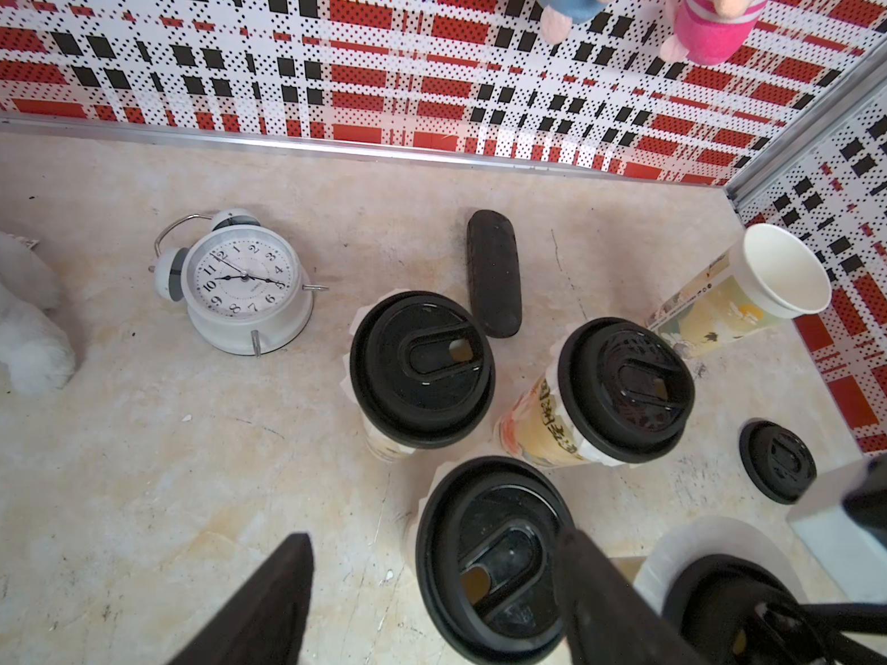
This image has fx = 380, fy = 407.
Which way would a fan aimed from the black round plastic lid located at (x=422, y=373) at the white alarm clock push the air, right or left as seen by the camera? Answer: Left.
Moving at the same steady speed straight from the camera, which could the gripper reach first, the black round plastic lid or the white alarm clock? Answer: The black round plastic lid.
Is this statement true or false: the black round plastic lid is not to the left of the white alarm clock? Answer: True.
